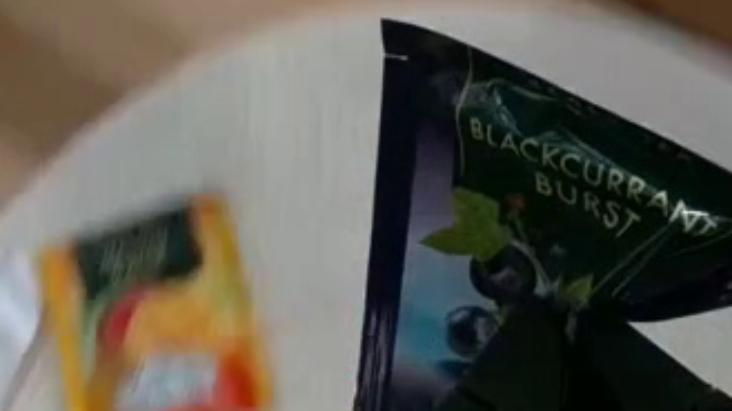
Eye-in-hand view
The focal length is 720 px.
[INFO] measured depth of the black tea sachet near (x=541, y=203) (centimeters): 10.3
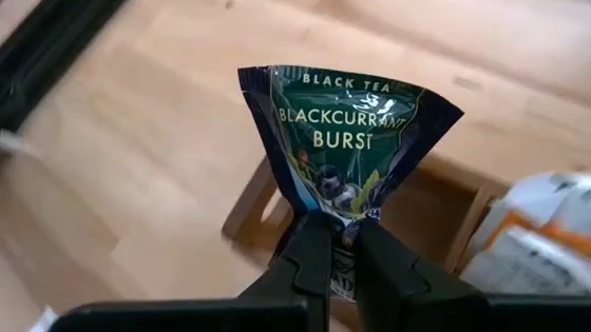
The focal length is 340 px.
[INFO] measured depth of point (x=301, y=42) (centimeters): 24.6
